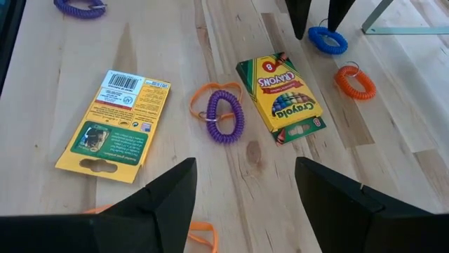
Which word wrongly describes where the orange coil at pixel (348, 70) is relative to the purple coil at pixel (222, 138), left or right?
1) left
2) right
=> 1
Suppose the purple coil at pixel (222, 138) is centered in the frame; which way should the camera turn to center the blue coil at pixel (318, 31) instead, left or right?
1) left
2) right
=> 2
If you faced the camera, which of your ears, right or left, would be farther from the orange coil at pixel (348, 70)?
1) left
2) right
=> 2
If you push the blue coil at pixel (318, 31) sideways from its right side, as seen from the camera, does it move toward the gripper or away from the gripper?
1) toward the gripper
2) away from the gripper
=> 1
